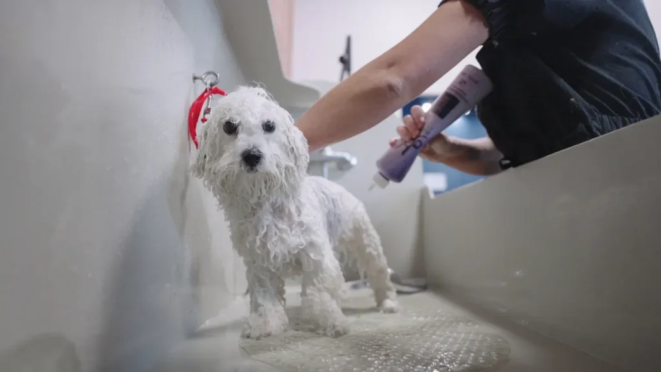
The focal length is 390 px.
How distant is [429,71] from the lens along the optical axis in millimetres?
519

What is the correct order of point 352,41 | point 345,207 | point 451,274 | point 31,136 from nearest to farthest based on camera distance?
point 31,136 → point 345,207 → point 451,274 → point 352,41

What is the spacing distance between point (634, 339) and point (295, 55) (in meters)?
1.25

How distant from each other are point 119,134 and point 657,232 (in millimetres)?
516

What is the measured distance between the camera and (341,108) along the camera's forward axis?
521mm

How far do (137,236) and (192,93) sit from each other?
0.96 ft

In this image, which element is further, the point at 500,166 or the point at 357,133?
the point at 500,166

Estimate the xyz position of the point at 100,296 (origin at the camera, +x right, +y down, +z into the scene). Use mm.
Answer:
(-203, 98, 348)

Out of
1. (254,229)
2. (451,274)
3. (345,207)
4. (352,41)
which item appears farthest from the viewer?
(352,41)

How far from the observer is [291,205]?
568 mm

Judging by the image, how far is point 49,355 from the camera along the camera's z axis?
28 centimetres

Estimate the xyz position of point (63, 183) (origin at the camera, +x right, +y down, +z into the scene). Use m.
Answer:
(-0.20, 0.00, 0.30)

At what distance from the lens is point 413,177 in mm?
1278

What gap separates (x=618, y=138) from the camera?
40 cm

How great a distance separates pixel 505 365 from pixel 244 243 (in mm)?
361

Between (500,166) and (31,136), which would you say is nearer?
(31,136)

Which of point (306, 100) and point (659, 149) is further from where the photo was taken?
point (306, 100)

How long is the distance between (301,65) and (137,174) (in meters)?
1.08

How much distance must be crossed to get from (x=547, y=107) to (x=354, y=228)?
0.41m

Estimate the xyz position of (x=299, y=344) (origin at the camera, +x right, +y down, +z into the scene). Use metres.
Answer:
(-0.04, 0.21, 0.51)

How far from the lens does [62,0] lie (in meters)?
0.30

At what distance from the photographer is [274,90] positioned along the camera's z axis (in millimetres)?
1013

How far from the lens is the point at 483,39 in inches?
21.3
